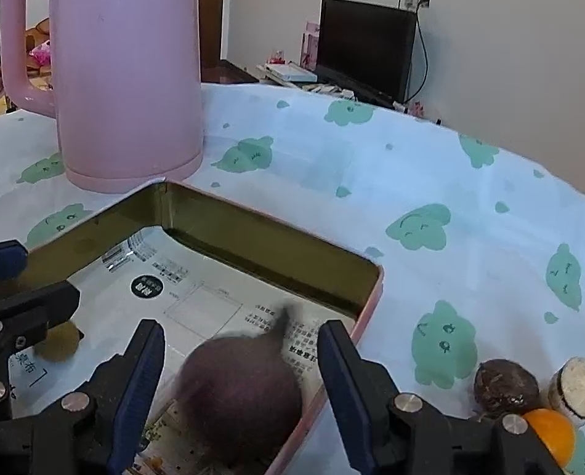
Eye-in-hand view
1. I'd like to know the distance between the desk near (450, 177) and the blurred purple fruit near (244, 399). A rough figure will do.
Roughly 11 inches in a straight line.
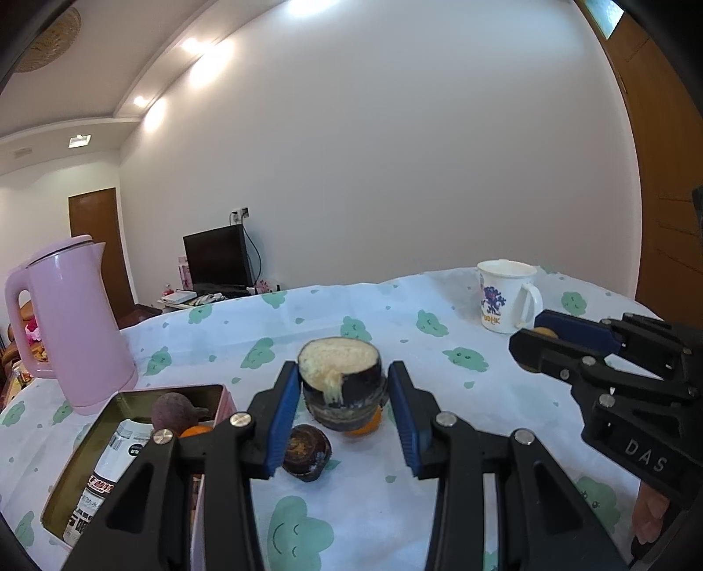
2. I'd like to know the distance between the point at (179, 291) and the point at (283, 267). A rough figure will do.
Roughly 46 inches in a straight line.
